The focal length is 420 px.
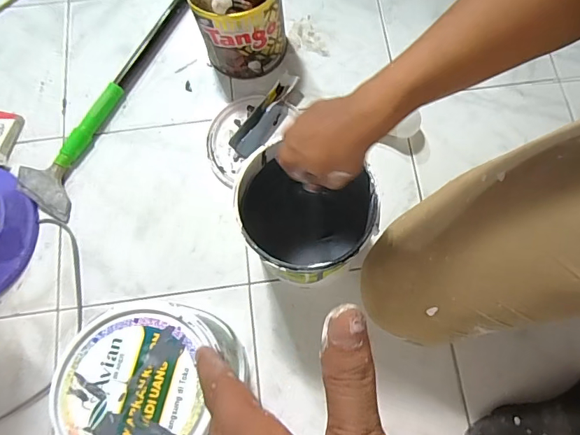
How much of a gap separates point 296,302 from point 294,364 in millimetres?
95

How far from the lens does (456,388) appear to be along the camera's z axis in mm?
639

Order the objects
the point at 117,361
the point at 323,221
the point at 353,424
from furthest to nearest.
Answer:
the point at 323,221
the point at 117,361
the point at 353,424

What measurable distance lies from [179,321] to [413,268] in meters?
0.283

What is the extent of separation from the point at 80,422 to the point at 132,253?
31.6 centimetres

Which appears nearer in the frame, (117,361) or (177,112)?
(117,361)

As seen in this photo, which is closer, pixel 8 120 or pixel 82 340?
pixel 82 340

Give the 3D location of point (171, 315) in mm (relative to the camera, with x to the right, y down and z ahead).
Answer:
(-135, 113, 498)

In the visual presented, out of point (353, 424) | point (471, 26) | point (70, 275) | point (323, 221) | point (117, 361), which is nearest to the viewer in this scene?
point (353, 424)

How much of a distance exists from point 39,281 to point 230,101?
453 millimetres

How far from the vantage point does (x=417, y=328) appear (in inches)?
20.99

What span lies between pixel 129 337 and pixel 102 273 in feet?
0.915

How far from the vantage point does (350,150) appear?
40.4 cm

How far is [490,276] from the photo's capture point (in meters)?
0.457

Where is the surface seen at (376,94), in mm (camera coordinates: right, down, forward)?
(79, -112, 380)

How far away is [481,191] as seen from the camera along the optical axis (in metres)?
0.465

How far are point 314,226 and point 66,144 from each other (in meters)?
0.466

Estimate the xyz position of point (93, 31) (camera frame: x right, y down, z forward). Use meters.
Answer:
(-0.392, -0.374, 0.886)

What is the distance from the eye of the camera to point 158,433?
0.460 metres

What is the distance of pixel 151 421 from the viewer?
0.464m

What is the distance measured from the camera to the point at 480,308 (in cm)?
47.6

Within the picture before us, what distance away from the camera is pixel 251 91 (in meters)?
0.812

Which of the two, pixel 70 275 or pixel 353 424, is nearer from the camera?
pixel 353 424
